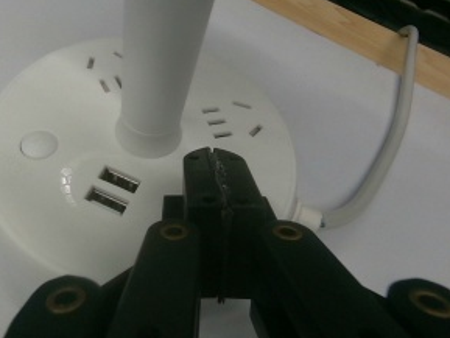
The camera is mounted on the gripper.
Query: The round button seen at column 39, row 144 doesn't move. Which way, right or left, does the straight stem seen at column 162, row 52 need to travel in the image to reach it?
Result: left
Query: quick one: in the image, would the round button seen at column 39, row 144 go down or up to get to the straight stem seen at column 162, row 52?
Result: up
